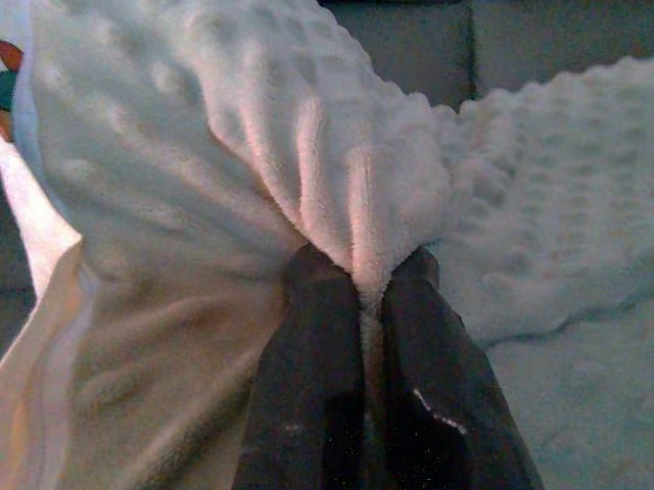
[request] How far is the point at (89,72) from me, looking through this camera?
a. 19.8 cm
b. 5.0 cm
c. 39.4 cm
d. 10.0 cm
[reply] d. 10.0 cm
[request] How far apart are the point at (189,261) and the point at (225,340) in real space, point to point, in cm?
[reply] 2.0 cm
[request] Please report the distance between the lens and the point at (100,75).
a. 10.0 cm
b. 14.0 cm
c. 27.6 cm
d. 19.7 cm
[reply] a. 10.0 cm
[request] Let me know the depth of the point at (189,261).
a. 2.2 cm
b. 9.5 cm
c. 4.6 cm
d. 19.6 cm
[reply] b. 9.5 cm
[request] Camera-to-point at (349,191) range?
a. 9.1 cm
b. 14.8 cm
c. 5.6 cm
d. 3.4 cm
[reply] a. 9.1 cm
[request] Estimate the true distance between the point at (238,324) and the point at (352,155).
a. 1.1 cm
b. 2.3 cm
c. 4.6 cm
d. 9.1 cm
[reply] c. 4.6 cm
